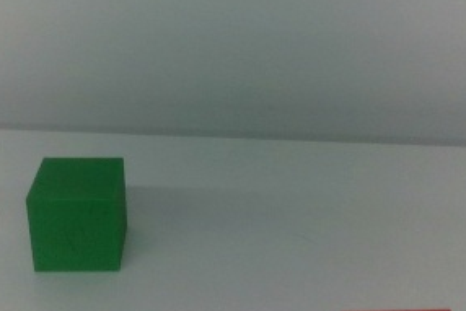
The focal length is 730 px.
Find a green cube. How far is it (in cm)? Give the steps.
Location: (77, 192)
Opposite edges: (76, 158), (76, 271)
Size in the image = 271 − 158 = 113 px
Real size ≈ 6.7 cm
Distance from the camera = focal length × real size ÷ size in the image = 730 × 6.7 ÷ 113 = 43.3 cm
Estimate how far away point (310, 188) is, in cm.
54.6
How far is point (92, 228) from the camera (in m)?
0.422
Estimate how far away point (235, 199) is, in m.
0.531
